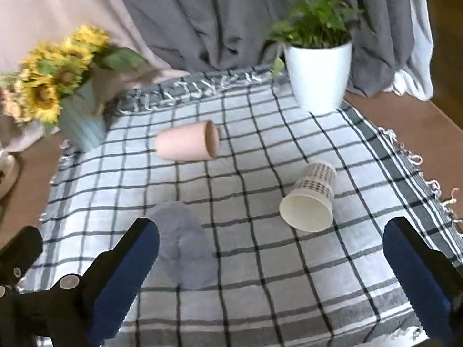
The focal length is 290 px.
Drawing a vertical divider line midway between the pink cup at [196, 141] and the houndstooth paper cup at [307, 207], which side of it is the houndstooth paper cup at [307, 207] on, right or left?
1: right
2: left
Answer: 1
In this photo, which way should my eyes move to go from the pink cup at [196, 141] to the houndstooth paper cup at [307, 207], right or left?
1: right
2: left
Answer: 1
